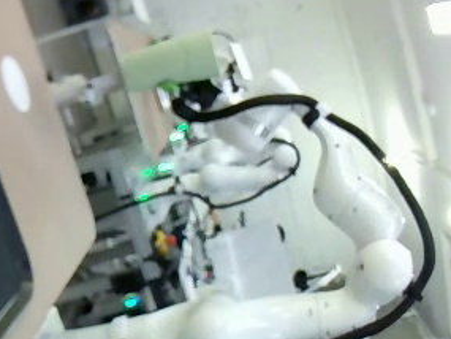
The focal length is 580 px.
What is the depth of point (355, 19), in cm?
460.5
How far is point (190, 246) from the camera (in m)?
2.874
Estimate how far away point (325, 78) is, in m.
4.933
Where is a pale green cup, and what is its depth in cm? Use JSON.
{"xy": [185, 57], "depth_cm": 96.1}
